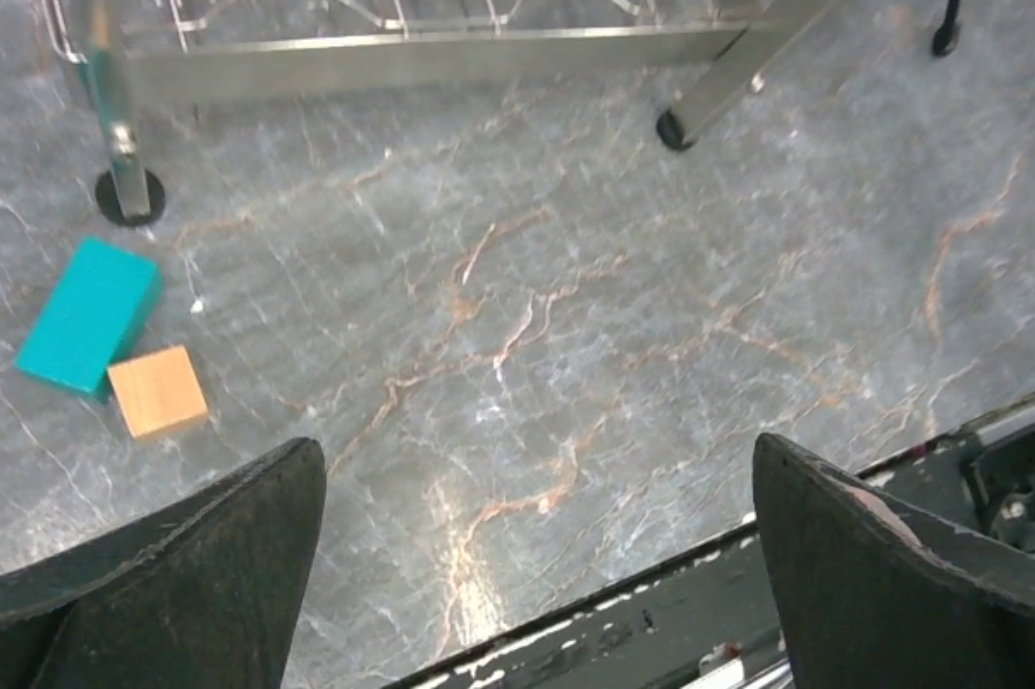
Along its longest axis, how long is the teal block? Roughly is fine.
5 centimetres
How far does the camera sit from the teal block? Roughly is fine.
25 centimetres
